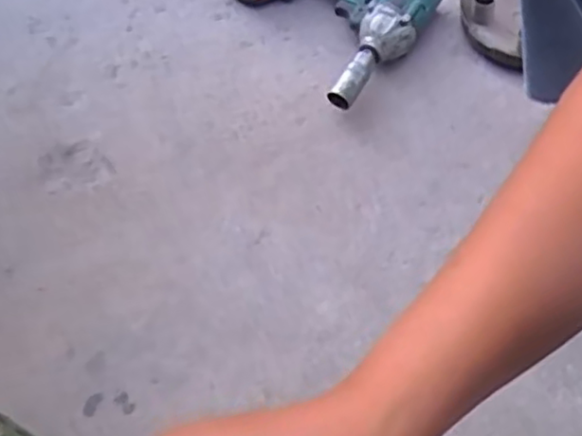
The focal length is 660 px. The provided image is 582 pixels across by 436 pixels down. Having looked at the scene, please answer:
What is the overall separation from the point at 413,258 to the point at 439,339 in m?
0.324

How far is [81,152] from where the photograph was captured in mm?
710

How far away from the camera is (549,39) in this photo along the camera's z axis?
1.618 ft

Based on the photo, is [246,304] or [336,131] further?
[336,131]

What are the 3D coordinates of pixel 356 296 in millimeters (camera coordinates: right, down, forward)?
(59, 67, 578)

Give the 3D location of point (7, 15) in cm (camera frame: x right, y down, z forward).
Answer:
(-32.1, -23.8, 81.6)

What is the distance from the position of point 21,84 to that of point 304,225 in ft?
1.203

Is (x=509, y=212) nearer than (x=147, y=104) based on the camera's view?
Yes

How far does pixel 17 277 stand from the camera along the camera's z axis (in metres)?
0.643

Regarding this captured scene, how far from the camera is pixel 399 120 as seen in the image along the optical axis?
66.5cm

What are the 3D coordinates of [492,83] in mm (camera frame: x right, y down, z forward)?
(217, -145, 676)

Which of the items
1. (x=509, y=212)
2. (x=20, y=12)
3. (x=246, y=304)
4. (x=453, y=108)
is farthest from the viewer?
(x=20, y=12)

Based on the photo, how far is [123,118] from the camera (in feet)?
2.332

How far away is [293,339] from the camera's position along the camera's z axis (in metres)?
0.572

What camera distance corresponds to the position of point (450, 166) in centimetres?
63.0

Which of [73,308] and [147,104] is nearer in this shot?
[73,308]

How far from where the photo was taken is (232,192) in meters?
0.647

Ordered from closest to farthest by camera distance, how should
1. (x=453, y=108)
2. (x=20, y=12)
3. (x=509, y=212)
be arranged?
(x=509, y=212) → (x=453, y=108) → (x=20, y=12)

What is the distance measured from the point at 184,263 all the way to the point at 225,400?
0.127m

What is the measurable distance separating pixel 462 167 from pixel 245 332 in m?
0.251

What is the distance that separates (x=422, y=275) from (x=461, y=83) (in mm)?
233

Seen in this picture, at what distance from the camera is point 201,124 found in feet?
2.275

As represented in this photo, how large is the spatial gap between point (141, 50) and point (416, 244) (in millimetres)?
393
